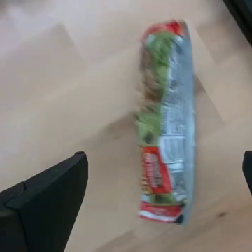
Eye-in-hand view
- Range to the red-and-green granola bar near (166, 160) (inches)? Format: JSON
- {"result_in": 5.9}
